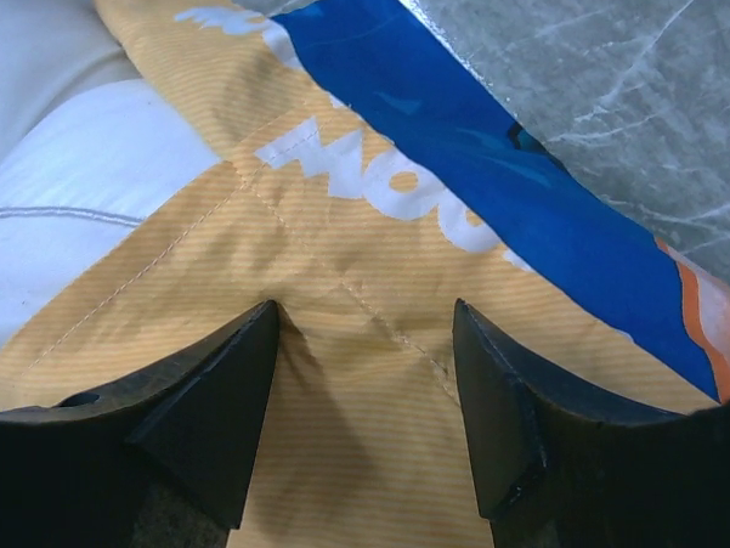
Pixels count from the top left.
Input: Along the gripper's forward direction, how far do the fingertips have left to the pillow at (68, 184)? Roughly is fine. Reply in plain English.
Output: About 32 mm along the axis.
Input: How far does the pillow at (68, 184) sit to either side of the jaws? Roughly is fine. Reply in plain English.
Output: Around 95 mm left.
